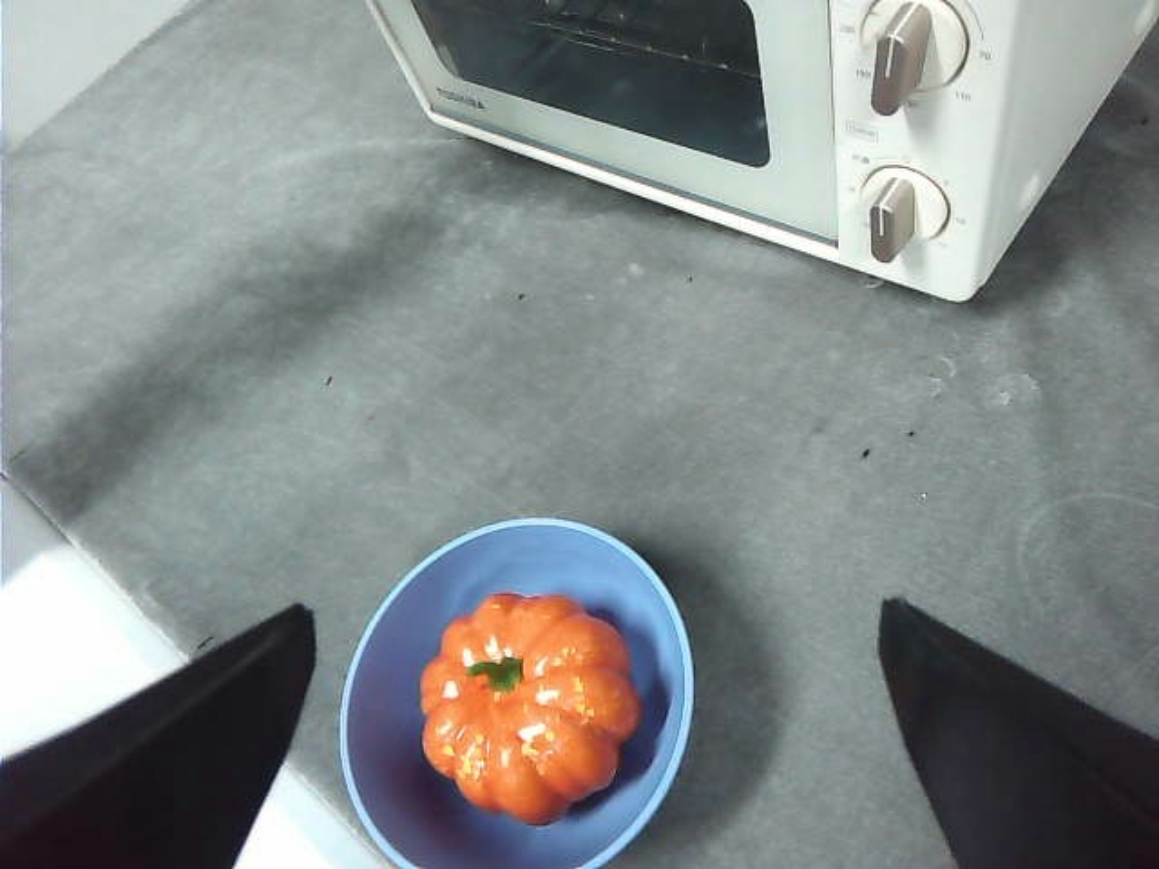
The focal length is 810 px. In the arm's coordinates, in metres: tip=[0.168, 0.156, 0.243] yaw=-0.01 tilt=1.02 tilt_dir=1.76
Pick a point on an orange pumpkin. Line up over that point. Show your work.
Orange pumpkin: at (529, 696)
Spot straight below the gripper: (780, 857)
Gap right in the image ≈ -0.075 m
Gap up in the image ≈ 0.044 m
Image right, in the arm's axes = (cos(yaw), sin(yaw)) = (cos(-0.01), sin(-0.01)) = (1.000, -0.010)
Image up, in the arm's axes = (-sin(yaw), cos(yaw)) = (0.010, 1.000)
Move = gap right * image right + gap up * image up = -0.075 * (1.000, -0.010) + 0.044 * (0.010, 1.000) = (-0.075, 0.045) m
Goal = tip + move = (0.168, 0.156) + (-0.075, 0.045) = (0.093, 0.201) m
Distance to move = sqrt((-0.075)^2 + 0.045^2) = 0.087 m
Lined up already (within 0.02 m)? 0.087 >= 0.02, so no
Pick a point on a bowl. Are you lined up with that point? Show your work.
Bowl: at (417, 815)
Spot straight below the gripper: (780, 857)
Gap right in the image ≈ -0.127 m
Gap up in the image ≈ 0.013 m
Image right, in the arm's axes = (cos(yaw), sin(yaw)) = (cos(-0.01), sin(-0.01)) = (1.000, -0.010)
Image up, in the arm's axes = (-sin(yaw), cos(yaw)) = (0.010, 1.000)
Move = gap right * image right + gap up * image up = -0.127 * (1.000, -0.010) + 0.013 * (0.010, 1.000) = (-0.127, 0.014) m
Goal = tip + move = (0.168, 0.156) + (-0.127, 0.014) = (0.041, 0.170) m
Distance to move = sqrt((-0.127)^2 + 0.014^2) = 0.128 m
Lined up (within 0.02 m)? 0.128 >= 0.02, so no
